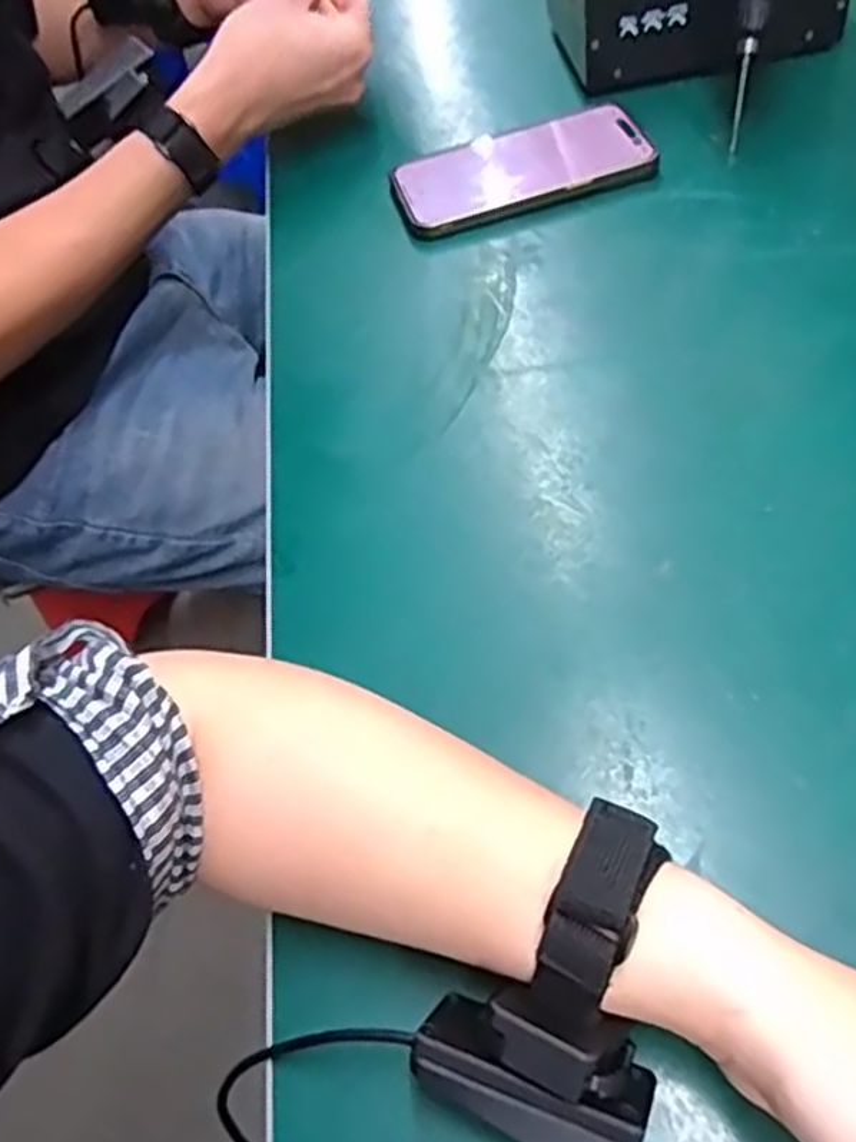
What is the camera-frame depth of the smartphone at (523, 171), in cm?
58.6
